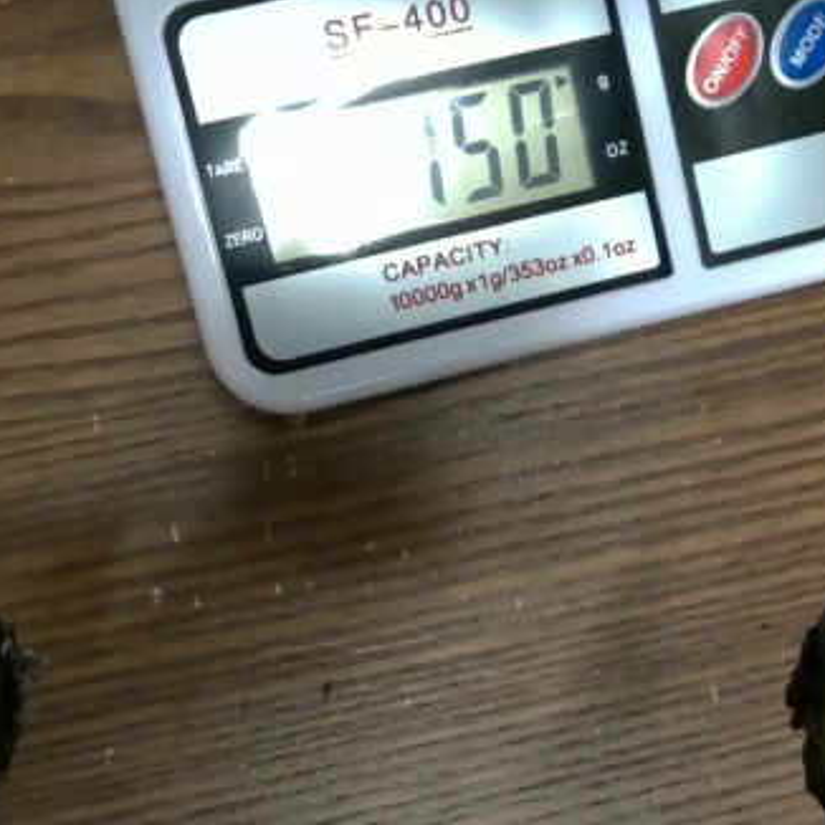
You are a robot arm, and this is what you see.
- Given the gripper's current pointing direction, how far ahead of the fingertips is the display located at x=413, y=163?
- 57 millimetres
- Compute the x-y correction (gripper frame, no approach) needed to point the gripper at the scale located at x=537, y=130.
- 19 millimetres right and 50 millimetres up
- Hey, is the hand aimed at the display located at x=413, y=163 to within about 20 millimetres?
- No
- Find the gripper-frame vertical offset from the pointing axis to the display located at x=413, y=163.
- 45 millimetres up
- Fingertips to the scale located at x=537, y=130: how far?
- 81 millimetres
